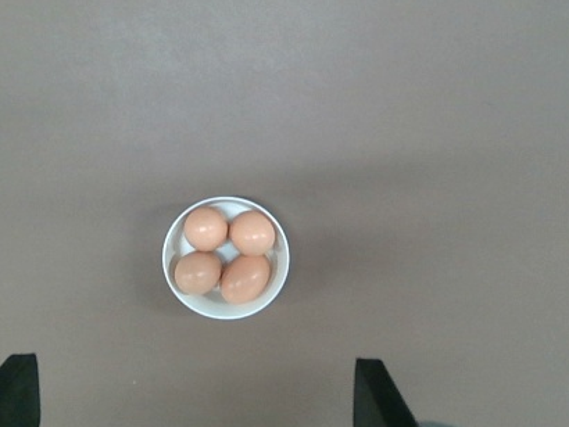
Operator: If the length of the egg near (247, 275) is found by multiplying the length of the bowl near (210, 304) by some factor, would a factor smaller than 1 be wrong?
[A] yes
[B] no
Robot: [B] no
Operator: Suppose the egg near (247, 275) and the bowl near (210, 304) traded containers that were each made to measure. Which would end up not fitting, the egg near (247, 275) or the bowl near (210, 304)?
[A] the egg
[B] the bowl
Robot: [B] the bowl
